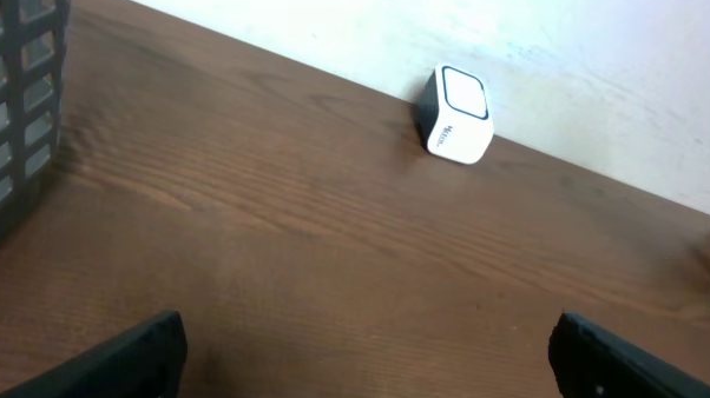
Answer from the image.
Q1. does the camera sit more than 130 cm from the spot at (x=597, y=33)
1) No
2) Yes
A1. 1)

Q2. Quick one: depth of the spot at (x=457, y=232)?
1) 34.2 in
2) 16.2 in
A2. 2)

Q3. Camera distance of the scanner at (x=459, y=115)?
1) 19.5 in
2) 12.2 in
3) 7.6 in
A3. 1)

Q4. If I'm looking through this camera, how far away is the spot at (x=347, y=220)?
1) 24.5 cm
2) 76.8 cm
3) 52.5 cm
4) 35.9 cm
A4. 4)

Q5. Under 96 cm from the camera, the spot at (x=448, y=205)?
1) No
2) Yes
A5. 2)

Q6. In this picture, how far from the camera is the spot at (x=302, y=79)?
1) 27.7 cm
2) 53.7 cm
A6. 2)

